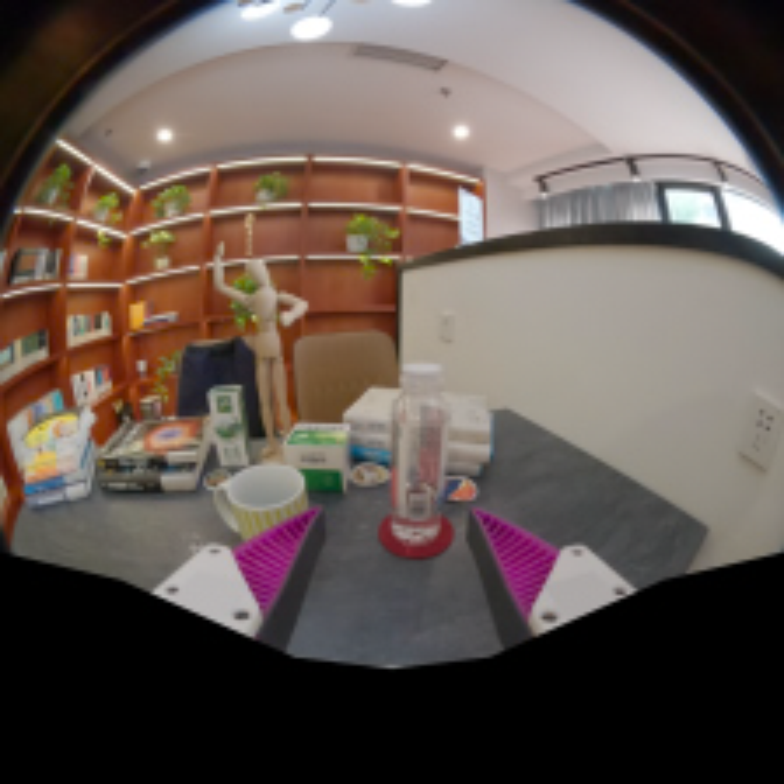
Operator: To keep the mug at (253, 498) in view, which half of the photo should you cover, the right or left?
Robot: right
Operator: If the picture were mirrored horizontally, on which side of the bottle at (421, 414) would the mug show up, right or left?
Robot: right
